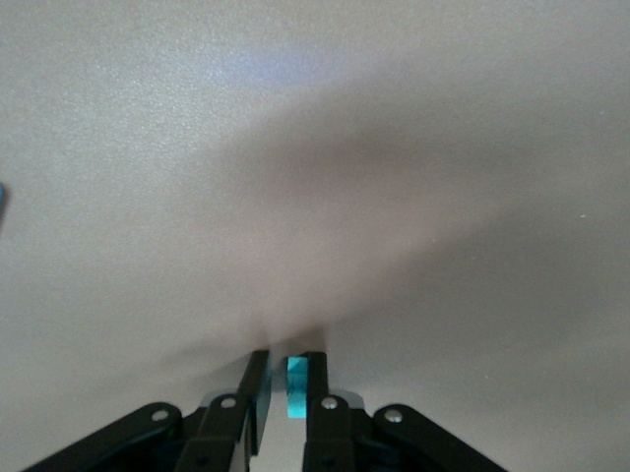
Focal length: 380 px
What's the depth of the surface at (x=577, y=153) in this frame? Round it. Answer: Roughly 5 inches
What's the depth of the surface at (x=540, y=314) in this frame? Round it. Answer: Roughly 6 inches
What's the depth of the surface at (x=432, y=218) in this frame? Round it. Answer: Roughly 6 inches
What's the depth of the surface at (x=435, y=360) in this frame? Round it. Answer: Roughly 6 inches
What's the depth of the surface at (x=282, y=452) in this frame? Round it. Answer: Roughly 7 inches
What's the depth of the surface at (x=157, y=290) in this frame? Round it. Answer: Roughly 6 inches
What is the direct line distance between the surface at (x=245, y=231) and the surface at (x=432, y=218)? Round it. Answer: Roughly 3 inches
